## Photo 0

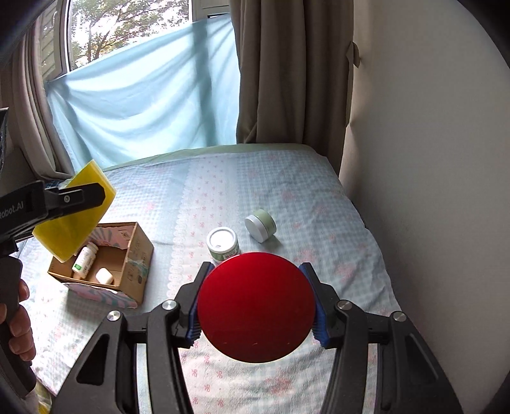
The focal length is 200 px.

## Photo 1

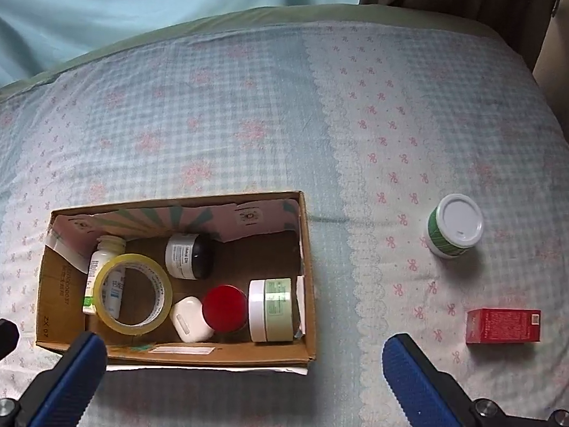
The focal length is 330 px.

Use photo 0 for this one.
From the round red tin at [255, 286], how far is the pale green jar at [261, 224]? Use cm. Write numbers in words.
thirty-four centimetres
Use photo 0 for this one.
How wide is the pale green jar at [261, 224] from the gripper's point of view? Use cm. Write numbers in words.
seven centimetres
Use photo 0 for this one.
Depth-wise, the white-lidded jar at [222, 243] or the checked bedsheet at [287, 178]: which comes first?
the white-lidded jar
